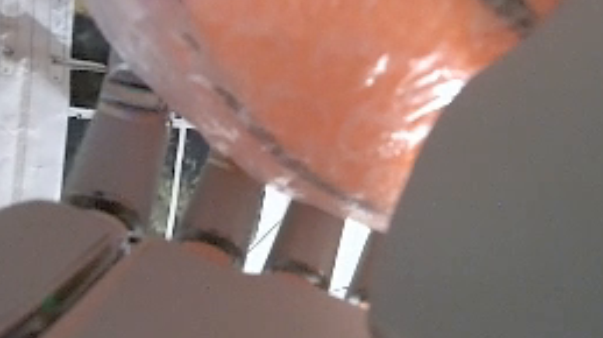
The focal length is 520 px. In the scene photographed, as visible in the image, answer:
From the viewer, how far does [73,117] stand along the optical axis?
31.9 centimetres

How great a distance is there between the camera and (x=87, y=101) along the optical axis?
0.32m

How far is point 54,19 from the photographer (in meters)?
0.31

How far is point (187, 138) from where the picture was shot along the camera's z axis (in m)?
0.36

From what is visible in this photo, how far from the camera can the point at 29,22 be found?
1.006 ft

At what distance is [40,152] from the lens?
12.36 inches

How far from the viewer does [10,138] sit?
30.6cm
